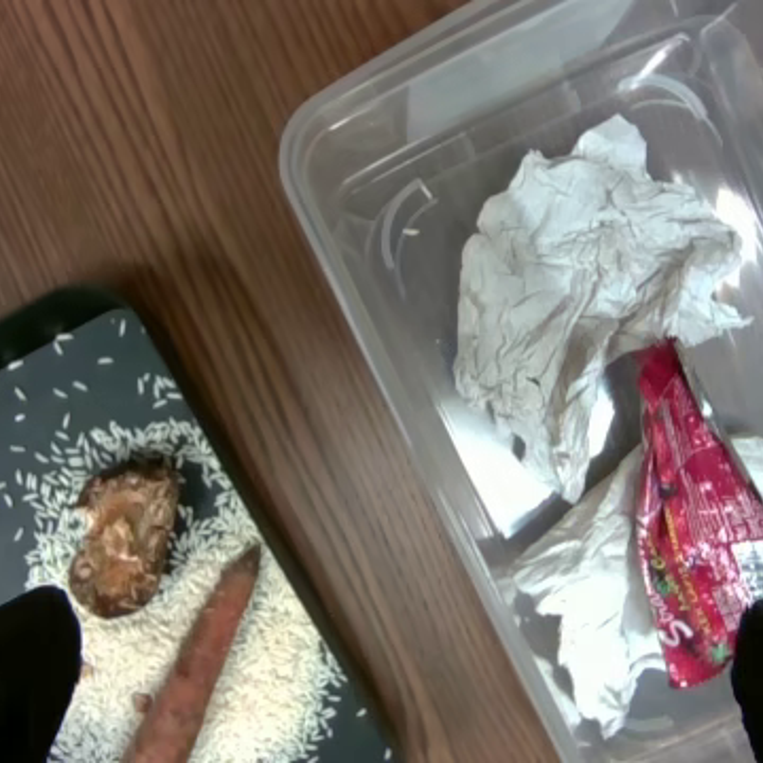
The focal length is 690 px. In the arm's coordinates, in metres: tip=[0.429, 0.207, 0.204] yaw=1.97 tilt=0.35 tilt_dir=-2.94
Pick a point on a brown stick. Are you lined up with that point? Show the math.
Brown stick: pixel (168, 730)
Going straight down, the gripper lands at: (374, 405)
Offset right in the image ≈ -0.087 m
Offset up in the image ≈ -0.134 m
Image right, in the arm's axes = (cos(yaw), sin(yaw)) = (cos(1.97), sin(1.97)) = (-0.389, 0.921)
Image up, in the arm's axes = (-sin(yaw), cos(yaw)) = (-0.921, -0.389)
Move = offset right × image right + offset up × image up = -0.087 × (-0.389, 0.921) + (-0.134) × (-0.921, -0.389) = (0.157, -0.028) m
New position = tip + move = (0.429, 0.207) + (0.157, -0.028) = (0.586, 0.179) m
Length of the move = √(0.157² + (-0.028)²) = 0.159 m
Lined up (within 0.02 m)? 0.159 ≥ 0.02, so no
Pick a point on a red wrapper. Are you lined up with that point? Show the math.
Red wrapper: pixel (711, 541)
Going straight down, the gripper lands at: (374, 405)
Offset right in the image ≈ 0.133 m
Offset up in the image ≈ -0.048 m
Image right, in the arm's axes = (cos(yaw), sin(yaw)) = (cos(1.97), sin(1.97)) = (-0.389, 0.921)
Image up, in the arm's axes = (-sin(yaw), cos(yaw)) = (-0.921, -0.389)
Move = offset right × image right + offset up × image up = 0.133 × (-0.389, 0.921) + (-0.048) × (-0.921, -0.389) = (-0.008, 0.141) m
New position = tip + move = (0.429, 0.207) + (-0.008, 0.141) = (0.421, 0.348) m
Length of the move = √((-0.008)² + 0.141²) = 0.141 m
Lined up (within 0.02 m)? 0.141 ≥ 0.02, so no
